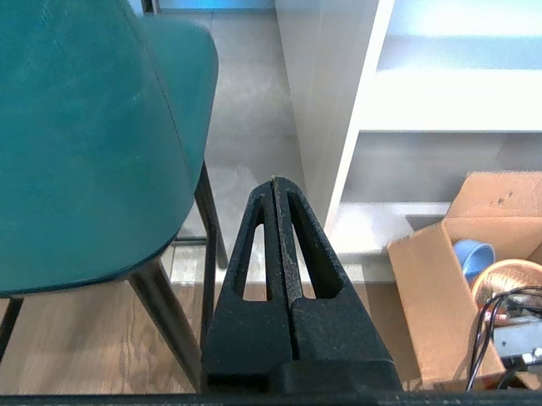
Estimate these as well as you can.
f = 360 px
<question>Tell me the distance from the viewpoint to the point at (412,84). [centimetres]</question>
<answer>69.7 centimeters</answer>
<question>Verify: the point at (310,110) has smaller depth from the camera than the point at (234,116). Write 1 for yes and 0 for no.</question>
<answer>1</answer>
<question>Find the distance between the point at (412,84) and the point at (526,209). [centimetres]</question>
<answer>36.3 centimeters</answer>
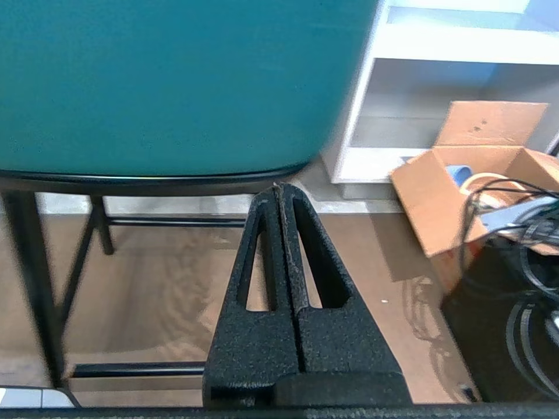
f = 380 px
<question>Tell me the distance from the viewpoint to the point at (191,397). [centimetres]</question>
<answer>72.3 centimeters</answer>
<question>Verify: the point at (116,124) has smaller depth from the camera than the point at (166,309). Write 1 for yes and 0 for no.</question>
<answer>1</answer>
<question>Find the distance between the point at (116,124) and the point at (137,262). [centimetres]</question>
<answer>74.6 centimeters</answer>
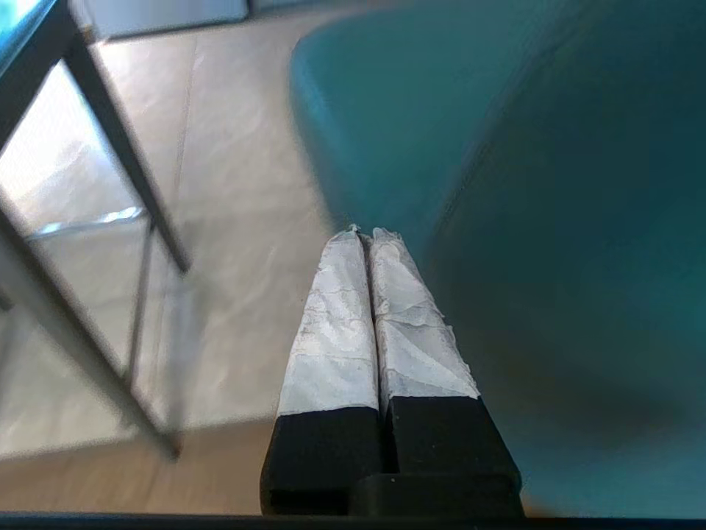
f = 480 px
<question>Tell me the distance from the viewpoint to the point at (165,344). [centimetres]</question>
<answer>94.6 centimeters</answer>
<question>Verify: the point at (259,298) has smaller depth from the camera than the point at (131,474). Write 1 for yes and 0 for no.</question>
<answer>0</answer>
<question>Find the distance between the point at (165,344) and the point at (31,302). [centimetres]</question>
<answer>48.9 centimeters</answer>
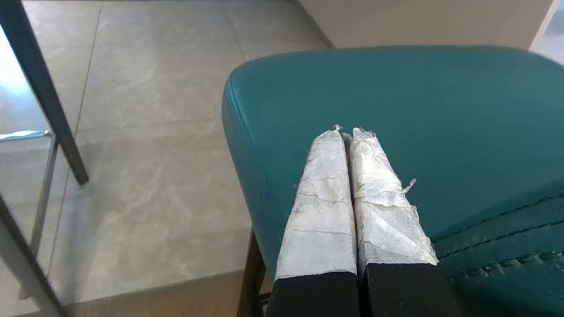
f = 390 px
<question>Tell me the distance from the viewpoint to the point at (214,184). [centimetres]</question>
<answer>115.1 centimeters</answer>
<question>Verify: the point at (376,93) has smaller depth from the camera than the point at (101,312). Write 1 for yes and 0 for no.</question>
<answer>1</answer>
<question>Find the distance between the point at (115,21) and the point at (260,103). [centimetres]</question>
<answer>189.1 centimeters</answer>
